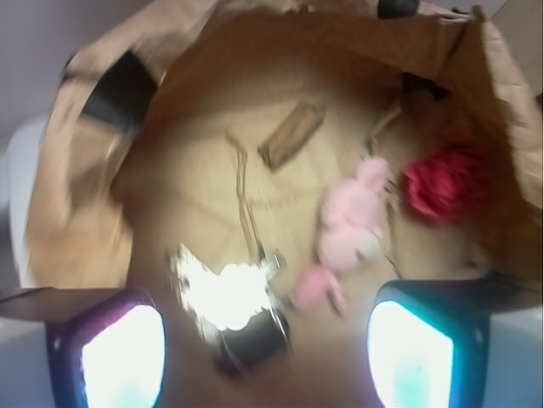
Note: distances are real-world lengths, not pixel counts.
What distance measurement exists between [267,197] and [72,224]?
0.131 m

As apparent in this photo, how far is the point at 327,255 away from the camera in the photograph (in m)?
0.183

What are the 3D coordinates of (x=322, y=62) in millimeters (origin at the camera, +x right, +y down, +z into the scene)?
(48, -109, 206)

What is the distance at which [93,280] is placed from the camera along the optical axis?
10.1cm

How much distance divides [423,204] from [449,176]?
0.080ft

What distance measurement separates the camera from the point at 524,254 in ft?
0.511

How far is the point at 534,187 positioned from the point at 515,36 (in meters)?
0.167

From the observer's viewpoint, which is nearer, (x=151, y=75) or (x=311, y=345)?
(x=151, y=75)

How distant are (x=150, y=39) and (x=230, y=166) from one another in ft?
0.329

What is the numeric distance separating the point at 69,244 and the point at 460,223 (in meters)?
0.244

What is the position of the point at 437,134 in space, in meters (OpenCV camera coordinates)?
(0.136, -0.056, 0.206)

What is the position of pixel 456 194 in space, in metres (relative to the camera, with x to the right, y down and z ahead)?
(0.130, -0.009, 0.177)

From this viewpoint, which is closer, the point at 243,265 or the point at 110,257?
the point at 110,257

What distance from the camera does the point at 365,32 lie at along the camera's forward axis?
0.155 metres

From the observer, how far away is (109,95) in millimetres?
119

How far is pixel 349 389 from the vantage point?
0.615 ft

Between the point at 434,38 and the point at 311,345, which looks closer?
the point at 434,38

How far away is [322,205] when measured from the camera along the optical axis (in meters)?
0.209

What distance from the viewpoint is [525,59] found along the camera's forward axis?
19.1 cm

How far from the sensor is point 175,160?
0.689ft

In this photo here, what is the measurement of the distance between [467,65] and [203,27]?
13.4cm
